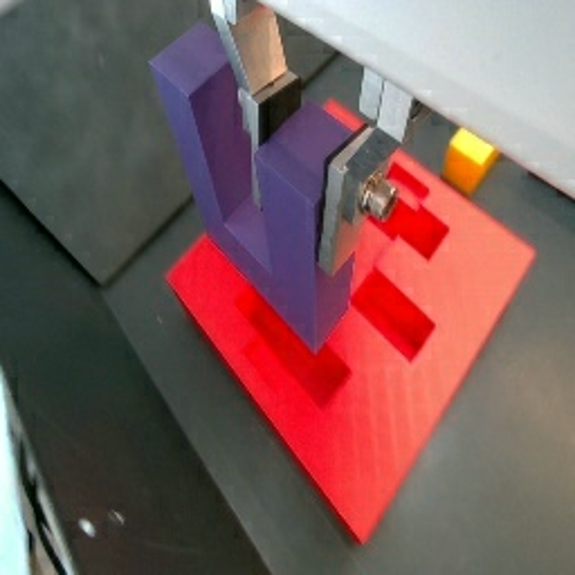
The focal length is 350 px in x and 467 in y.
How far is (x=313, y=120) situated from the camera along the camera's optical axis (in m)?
0.135

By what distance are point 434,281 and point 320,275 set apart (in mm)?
180

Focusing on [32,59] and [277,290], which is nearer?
[277,290]

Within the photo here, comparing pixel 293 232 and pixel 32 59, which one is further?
pixel 32 59

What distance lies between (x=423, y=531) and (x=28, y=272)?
36.4 centimetres

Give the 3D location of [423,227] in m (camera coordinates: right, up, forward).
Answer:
(0.137, 0.045, 0.336)

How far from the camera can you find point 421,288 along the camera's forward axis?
293 millimetres

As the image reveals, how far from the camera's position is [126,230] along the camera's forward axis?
1.294 ft

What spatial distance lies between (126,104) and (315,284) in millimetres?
330

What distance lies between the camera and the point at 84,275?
38.5 centimetres

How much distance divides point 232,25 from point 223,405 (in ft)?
0.857

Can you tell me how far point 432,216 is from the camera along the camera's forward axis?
12.66 inches

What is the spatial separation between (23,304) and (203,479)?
17.4cm

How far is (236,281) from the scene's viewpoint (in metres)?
0.315

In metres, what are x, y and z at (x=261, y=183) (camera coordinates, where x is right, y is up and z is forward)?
(-0.008, 0.032, 0.139)

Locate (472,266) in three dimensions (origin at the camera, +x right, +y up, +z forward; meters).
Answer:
(0.162, 0.015, 0.295)

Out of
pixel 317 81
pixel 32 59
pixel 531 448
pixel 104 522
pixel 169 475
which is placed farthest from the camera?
pixel 317 81

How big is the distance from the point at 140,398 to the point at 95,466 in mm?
96

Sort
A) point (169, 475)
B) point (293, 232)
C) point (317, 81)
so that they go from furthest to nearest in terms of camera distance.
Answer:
1. point (317, 81)
2. point (169, 475)
3. point (293, 232)

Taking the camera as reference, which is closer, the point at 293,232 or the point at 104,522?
the point at 293,232

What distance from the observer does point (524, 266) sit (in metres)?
0.290

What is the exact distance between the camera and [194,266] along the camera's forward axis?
32.5 centimetres

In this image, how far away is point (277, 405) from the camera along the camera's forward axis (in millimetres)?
270
